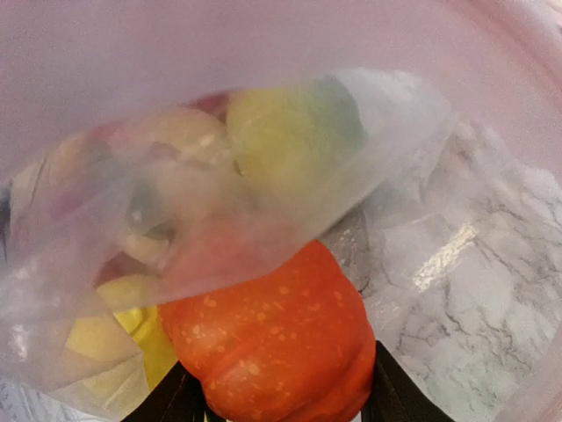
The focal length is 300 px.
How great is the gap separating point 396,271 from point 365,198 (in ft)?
0.137

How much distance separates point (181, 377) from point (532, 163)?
204mm

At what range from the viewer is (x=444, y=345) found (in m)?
0.120

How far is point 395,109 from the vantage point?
0.169 meters

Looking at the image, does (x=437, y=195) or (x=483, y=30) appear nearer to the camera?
(x=437, y=195)

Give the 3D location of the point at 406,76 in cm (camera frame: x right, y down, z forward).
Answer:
(8.8, -8.8, 17.6)

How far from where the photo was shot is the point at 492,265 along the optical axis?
125 mm

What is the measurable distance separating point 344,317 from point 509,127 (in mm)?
168

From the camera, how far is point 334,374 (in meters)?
0.064

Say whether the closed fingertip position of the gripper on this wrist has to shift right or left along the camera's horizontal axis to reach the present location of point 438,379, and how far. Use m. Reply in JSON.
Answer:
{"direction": "right", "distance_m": 0.076}

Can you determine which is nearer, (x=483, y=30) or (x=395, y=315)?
(x=395, y=315)

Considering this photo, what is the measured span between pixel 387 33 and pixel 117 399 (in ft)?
1.014

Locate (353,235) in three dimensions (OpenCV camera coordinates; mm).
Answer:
(40, 14, 151)

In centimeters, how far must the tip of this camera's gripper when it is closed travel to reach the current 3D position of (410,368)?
7.2

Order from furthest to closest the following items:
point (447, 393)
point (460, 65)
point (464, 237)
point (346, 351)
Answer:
1. point (460, 65)
2. point (464, 237)
3. point (447, 393)
4. point (346, 351)

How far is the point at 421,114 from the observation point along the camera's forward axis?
0.538 feet

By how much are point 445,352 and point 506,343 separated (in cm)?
3.4

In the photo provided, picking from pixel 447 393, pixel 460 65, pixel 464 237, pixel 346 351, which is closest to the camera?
pixel 346 351

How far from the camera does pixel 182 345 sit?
0.068 meters

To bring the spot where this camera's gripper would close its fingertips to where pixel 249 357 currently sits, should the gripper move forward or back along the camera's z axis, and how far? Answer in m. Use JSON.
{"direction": "back", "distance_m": 0.032}

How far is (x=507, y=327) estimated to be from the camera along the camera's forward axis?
112 mm

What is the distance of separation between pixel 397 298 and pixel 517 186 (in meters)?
0.096

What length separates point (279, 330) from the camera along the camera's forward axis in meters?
0.065

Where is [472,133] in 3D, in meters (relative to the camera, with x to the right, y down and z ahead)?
(0.119, -0.045, 0.151)

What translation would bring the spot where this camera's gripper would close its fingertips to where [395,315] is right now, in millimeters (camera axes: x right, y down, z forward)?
(56, 0, 38)

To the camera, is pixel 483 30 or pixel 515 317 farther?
pixel 483 30

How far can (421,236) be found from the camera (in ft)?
0.463
